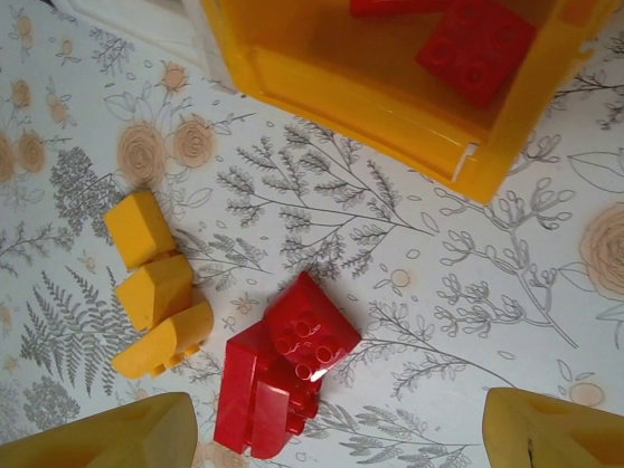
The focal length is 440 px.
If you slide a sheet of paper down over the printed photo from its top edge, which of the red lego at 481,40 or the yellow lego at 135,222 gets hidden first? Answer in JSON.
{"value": "the red lego"}

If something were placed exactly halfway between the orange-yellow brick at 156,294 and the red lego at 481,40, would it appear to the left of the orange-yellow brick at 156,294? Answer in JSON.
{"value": "no"}

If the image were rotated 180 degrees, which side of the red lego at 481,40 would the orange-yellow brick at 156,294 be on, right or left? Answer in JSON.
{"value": "right"}

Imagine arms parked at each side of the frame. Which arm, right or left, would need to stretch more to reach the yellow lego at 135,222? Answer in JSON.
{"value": "right"}

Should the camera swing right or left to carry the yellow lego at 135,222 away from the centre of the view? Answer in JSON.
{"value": "right"}

